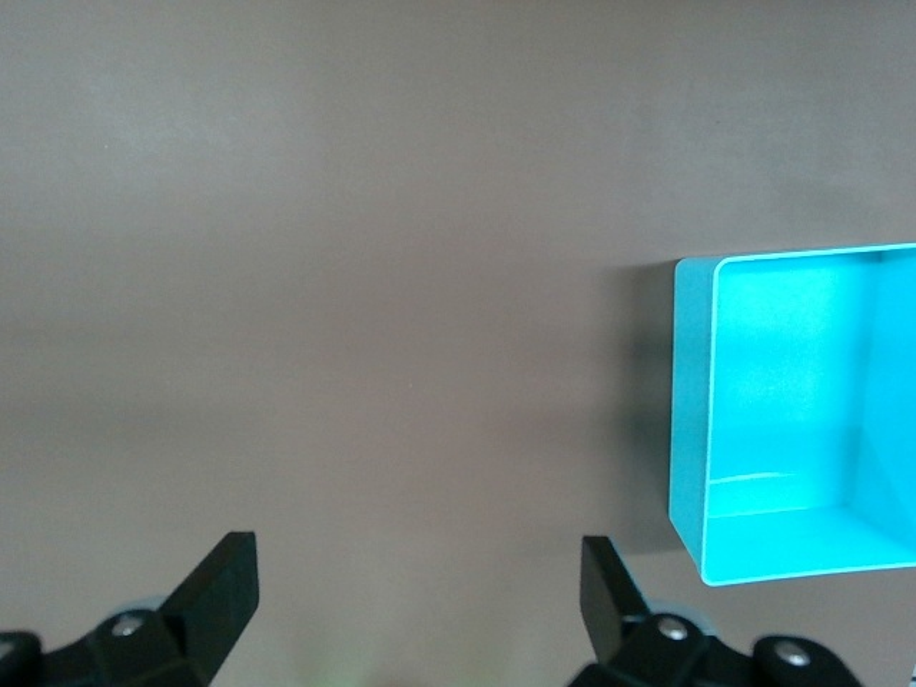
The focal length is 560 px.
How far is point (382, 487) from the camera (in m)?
0.607
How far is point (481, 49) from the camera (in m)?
0.507
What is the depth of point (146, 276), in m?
0.540
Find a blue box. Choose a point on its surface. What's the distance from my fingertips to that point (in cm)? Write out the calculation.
Where the fingertips would meet: pixel (425, 547), depth ~ 16.4 cm
Blue box: pixel (793, 394), depth ~ 60.4 cm
Forward = object depth - fingertip depth = 60.4 - 16.4 = 44.0 cm
Right of the fingertips ~ 37.6 cm
Down from the fingertips ~ -0.6 cm
Total distance = sqrt(forward**2 + right**2 + down**2) = sqrt(44.0**2 + 37.6**2 + (-0.6)**2) = 57.9 cm
